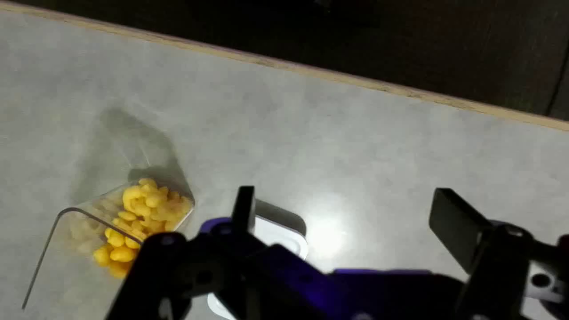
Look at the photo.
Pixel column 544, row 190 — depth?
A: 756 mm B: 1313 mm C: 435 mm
C
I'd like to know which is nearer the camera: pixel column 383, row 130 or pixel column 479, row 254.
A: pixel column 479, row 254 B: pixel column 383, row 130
A
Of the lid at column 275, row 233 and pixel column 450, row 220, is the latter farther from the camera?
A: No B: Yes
A
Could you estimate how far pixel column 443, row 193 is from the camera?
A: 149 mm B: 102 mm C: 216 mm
A
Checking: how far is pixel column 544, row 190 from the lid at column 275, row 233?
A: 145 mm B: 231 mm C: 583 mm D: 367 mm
D
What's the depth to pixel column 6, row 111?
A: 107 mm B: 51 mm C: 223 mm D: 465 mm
D
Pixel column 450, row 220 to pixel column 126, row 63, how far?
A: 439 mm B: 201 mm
A
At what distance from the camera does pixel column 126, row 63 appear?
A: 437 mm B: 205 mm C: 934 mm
A
